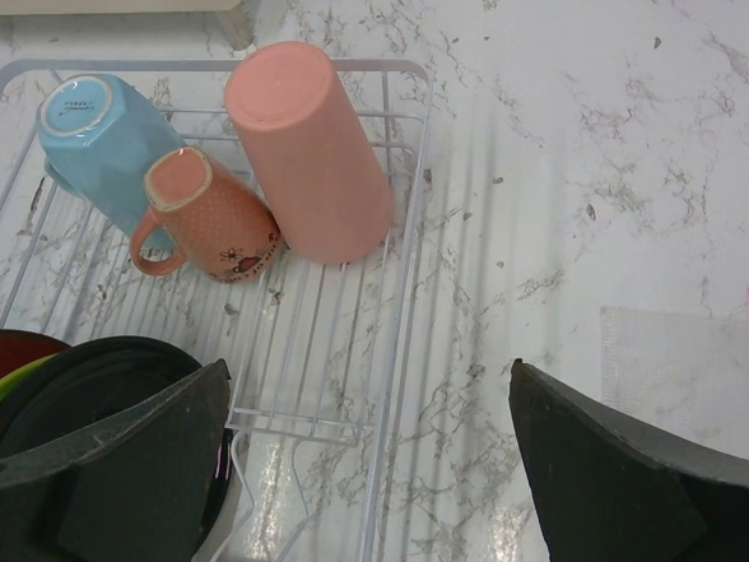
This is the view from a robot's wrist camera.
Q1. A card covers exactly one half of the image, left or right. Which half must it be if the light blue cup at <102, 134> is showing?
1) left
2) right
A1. 2

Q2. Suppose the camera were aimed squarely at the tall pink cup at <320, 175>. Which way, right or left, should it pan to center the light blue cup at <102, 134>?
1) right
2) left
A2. 2

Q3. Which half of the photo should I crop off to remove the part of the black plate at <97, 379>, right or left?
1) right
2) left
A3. 2

